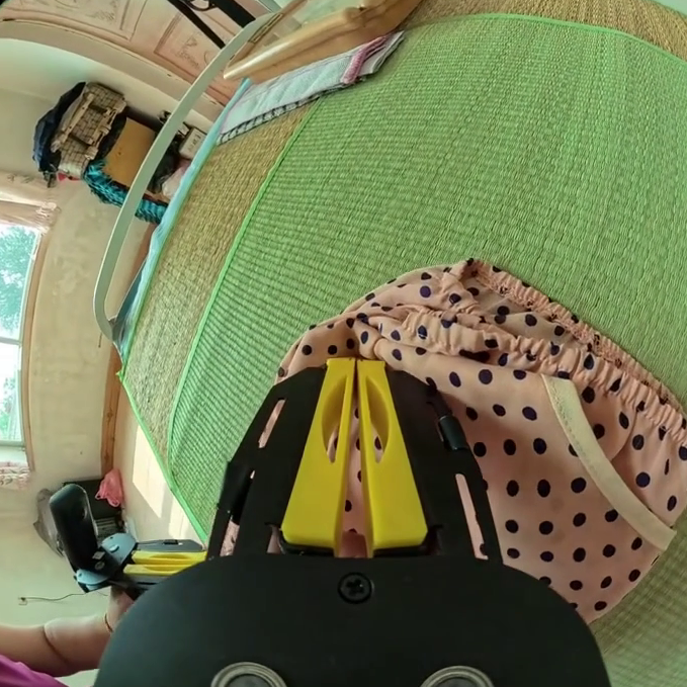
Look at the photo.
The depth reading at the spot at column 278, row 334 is 0.26 m.
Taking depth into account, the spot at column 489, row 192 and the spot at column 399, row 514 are 0.21 m apart.
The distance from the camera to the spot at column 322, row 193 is 0.27 m.
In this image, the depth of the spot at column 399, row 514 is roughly 0.06 m.
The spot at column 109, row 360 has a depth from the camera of 2.18 m.
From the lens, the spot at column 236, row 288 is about 0.32 m away.
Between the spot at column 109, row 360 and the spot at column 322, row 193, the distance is 2.95 m.
